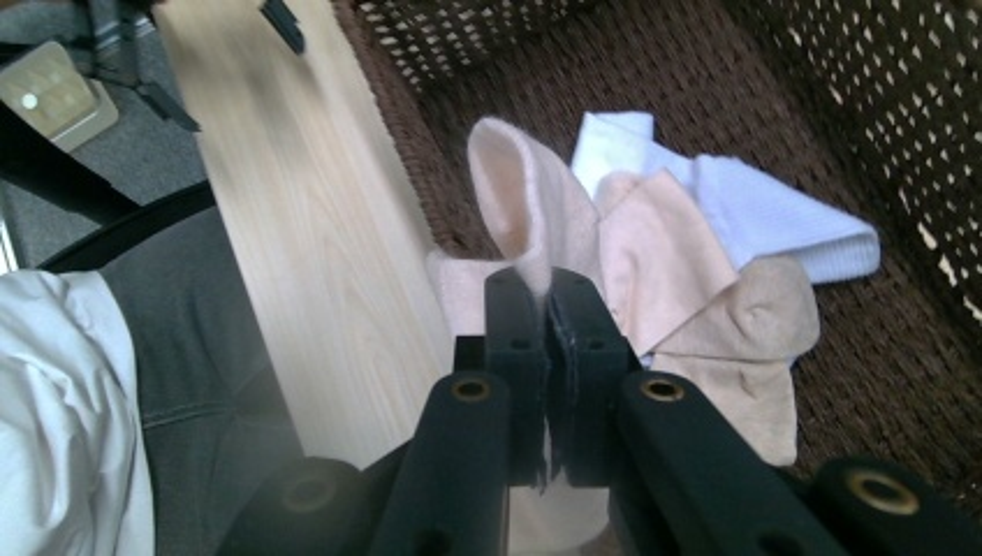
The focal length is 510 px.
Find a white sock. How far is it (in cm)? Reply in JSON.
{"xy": [742, 202], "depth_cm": 30.6}
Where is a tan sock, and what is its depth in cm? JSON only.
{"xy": [758, 313], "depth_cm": 28.3}
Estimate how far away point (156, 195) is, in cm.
116.0
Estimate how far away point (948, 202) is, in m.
0.278
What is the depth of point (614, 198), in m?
0.313
